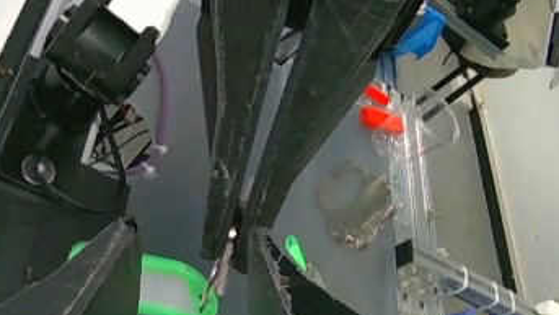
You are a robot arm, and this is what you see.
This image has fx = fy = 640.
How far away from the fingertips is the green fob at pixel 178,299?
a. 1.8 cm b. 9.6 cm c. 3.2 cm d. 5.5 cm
c. 3.2 cm
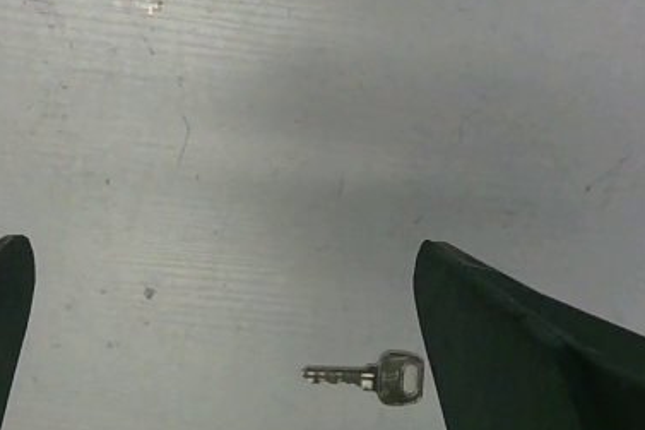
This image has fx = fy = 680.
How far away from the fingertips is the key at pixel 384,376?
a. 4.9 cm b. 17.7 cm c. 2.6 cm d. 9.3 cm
b. 17.7 cm
